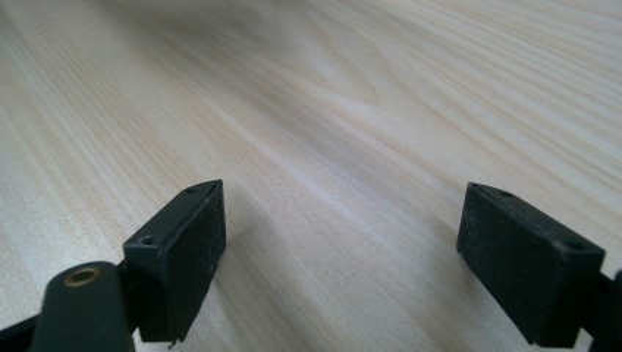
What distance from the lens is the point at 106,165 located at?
11.9cm

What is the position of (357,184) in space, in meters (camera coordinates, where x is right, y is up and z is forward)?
(0.017, -0.003, 0.116)

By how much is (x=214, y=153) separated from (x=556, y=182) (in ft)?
0.419

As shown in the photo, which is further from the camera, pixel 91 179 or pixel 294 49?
pixel 294 49

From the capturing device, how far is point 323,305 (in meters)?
0.096

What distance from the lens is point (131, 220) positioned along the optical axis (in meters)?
0.108

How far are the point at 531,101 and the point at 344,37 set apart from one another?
0.088 meters

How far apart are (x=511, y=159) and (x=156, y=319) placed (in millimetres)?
127

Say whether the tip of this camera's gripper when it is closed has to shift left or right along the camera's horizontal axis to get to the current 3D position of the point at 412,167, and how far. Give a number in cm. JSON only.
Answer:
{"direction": "right", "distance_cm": 3.0}

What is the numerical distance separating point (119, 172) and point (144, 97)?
3.7cm

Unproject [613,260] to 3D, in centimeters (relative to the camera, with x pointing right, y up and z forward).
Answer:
(9.8, -2.7, 10.2)

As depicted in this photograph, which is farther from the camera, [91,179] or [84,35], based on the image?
[84,35]

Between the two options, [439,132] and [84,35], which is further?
[84,35]

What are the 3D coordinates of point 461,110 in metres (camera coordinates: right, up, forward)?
(0.063, 0.028, 0.132)

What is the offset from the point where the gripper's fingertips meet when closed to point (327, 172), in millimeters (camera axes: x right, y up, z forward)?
(-2, 10, 6)

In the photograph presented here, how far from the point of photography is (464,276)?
0.329 ft

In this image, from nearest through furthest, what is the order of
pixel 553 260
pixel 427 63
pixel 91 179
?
pixel 553 260, pixel 91 179, pixel 427 63

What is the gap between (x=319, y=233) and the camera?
10.7 centimetres

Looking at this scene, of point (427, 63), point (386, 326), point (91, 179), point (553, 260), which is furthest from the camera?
point (427, 63)

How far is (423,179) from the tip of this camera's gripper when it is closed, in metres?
0.034

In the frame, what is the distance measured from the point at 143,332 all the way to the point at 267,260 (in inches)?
1.74

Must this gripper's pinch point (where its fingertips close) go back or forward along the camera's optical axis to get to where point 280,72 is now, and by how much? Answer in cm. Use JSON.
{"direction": "forward", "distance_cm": 2.9}

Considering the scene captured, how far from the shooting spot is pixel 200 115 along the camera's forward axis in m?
0.130

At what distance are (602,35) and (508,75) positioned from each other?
0.057m

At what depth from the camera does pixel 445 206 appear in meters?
0.112

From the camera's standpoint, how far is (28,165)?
0.390 ft

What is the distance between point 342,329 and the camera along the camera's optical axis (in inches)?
3.67
